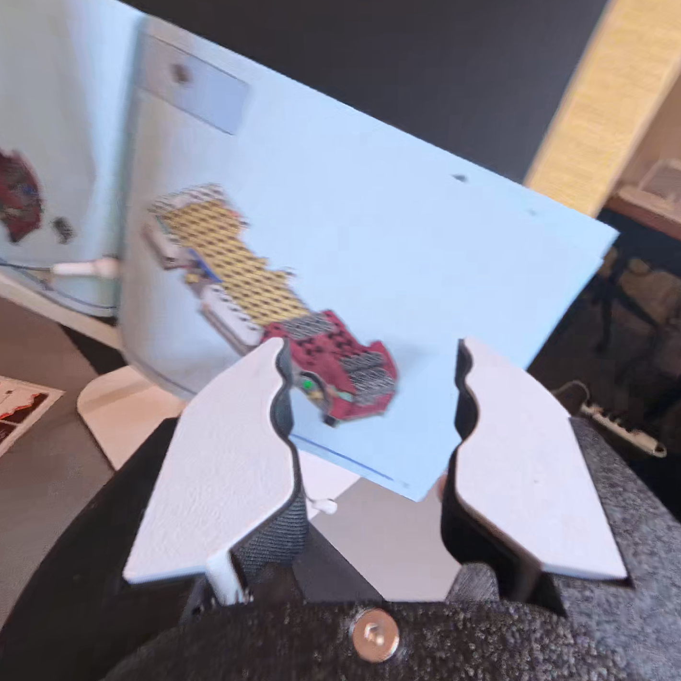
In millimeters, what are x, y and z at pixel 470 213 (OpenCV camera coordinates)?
(43, -40, 122)

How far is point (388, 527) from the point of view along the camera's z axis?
0.300m

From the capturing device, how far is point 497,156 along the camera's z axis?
4.96 inches

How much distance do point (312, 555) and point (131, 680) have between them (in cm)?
26.4

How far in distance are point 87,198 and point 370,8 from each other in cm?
14.1

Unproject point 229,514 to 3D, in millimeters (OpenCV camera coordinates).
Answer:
(-19, 31, 69)

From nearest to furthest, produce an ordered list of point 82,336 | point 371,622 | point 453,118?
point 371,622 → point 453,118 → point 82,336

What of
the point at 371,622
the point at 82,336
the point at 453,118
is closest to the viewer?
the point at 371,622

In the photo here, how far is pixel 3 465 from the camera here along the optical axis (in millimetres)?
309

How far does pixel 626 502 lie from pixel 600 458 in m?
0.011

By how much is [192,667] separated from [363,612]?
21mm

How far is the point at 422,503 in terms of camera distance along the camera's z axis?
0.319 meters

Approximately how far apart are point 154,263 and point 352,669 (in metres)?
0.167

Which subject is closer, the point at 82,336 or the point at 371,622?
the point at 371,622

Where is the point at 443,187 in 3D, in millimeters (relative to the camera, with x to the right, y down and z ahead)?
(33, -47, 119)

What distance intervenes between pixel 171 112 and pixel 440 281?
4.44 inches

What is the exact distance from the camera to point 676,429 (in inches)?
55.21

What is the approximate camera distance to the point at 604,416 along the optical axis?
1294 millimetres

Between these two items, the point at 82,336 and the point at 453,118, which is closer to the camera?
the point at 453,118

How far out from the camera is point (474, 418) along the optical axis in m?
0.089

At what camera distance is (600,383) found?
1538mm

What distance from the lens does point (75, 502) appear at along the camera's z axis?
294 mm

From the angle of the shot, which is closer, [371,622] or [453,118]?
[371,622]
